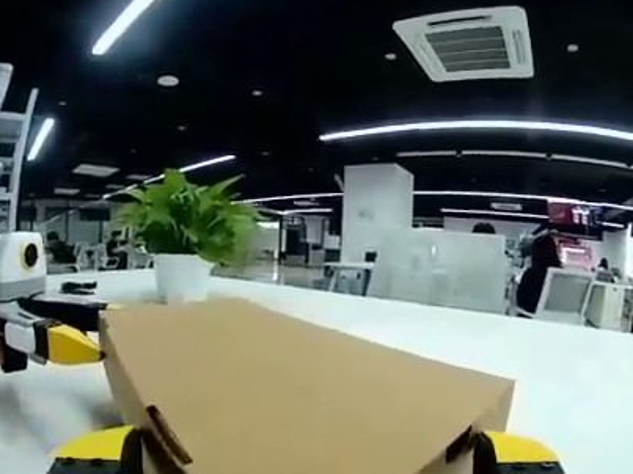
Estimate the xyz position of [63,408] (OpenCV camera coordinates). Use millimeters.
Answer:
(-246, 158, 217)

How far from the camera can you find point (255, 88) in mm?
3275

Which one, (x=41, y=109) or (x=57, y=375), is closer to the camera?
(x=57, y=375)

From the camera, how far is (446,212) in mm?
5532

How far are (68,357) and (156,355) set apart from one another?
9.9 cm

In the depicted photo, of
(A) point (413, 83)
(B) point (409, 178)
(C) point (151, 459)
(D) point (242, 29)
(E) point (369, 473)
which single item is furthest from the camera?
(B) point (409, 178)

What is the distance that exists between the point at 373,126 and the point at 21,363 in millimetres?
4265

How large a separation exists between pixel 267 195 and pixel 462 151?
322.8cm

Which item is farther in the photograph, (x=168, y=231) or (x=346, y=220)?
(x=346, y=220)

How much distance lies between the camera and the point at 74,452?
0.209ft

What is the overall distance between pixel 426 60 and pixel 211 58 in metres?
1.897

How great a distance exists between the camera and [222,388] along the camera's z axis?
128mm

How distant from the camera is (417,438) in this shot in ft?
0.309

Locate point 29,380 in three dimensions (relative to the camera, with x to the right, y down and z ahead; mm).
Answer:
(-339, 155, 249)

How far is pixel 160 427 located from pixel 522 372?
1.566ft

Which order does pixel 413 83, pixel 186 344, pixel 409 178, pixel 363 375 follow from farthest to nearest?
pixel 409 178 > pixel 413 83 > pixel 186 344 > pixel 363 375

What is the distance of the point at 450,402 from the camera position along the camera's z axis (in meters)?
0.118

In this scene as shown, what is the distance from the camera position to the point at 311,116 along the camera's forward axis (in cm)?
392.4

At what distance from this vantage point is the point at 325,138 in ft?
14.882

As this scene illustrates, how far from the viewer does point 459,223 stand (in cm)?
544.2

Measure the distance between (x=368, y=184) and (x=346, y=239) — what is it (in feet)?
3.202

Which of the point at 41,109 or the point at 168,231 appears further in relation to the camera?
the point at 41,109

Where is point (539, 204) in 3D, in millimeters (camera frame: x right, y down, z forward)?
(4057, -741, 5025)
